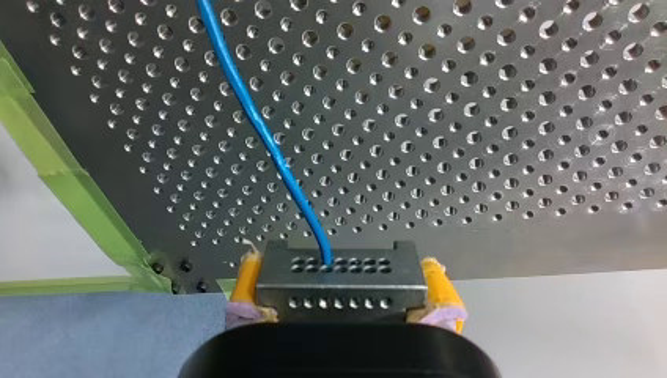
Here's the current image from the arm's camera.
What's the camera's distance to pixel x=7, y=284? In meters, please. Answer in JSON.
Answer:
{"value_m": 0.501}
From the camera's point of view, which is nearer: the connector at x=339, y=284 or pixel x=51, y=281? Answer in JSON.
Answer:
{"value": "connector at x=339, y=284"}
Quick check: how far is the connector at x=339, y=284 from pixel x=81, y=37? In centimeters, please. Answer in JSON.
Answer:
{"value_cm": 25.2}
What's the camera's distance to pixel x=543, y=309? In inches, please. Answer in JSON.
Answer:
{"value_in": 23.8}
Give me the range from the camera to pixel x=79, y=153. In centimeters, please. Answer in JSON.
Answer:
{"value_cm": 34.2}
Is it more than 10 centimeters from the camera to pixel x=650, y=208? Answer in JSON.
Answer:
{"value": true}
